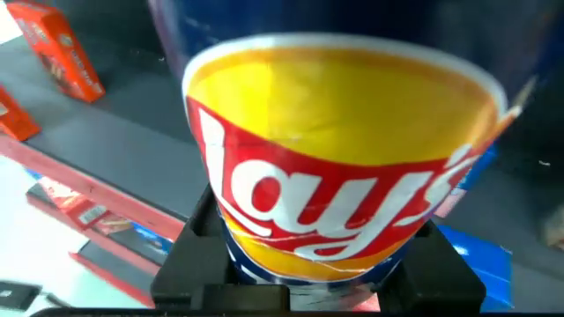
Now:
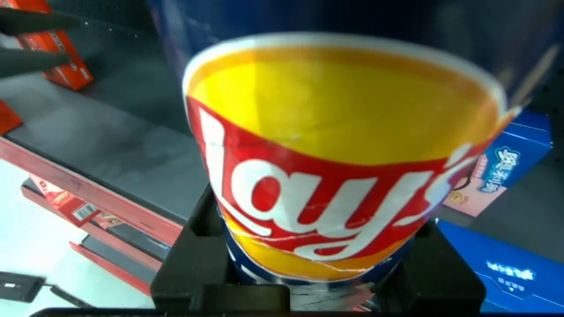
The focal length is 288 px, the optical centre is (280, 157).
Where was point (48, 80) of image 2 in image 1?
[65, 94]
